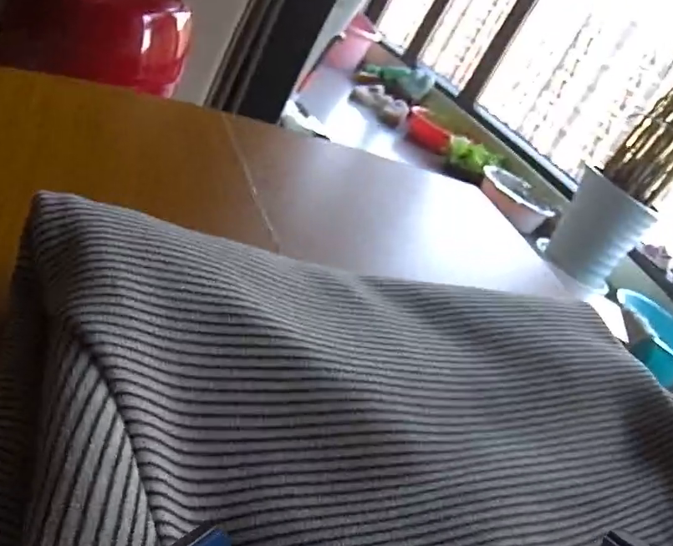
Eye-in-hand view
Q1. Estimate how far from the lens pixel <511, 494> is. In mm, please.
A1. The range from the camera to pixel <511, 494> is 179 mm.

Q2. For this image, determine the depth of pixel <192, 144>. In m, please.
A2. The distance between the lens and pixel <192, 144> is 0.414 m.

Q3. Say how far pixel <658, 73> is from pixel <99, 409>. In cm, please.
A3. The Euclidean distance from pixel <658, 73> to pixel <99, 409> measures 272.4 cm.

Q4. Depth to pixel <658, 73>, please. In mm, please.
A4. Seen from the camera, pixel <658, 73> lies at a depth of 2307 mm.

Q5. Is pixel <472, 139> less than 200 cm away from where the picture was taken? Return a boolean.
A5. false

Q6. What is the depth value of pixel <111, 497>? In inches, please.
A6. Measured from the camera, pixel <111, 497> is 5.0 in away.

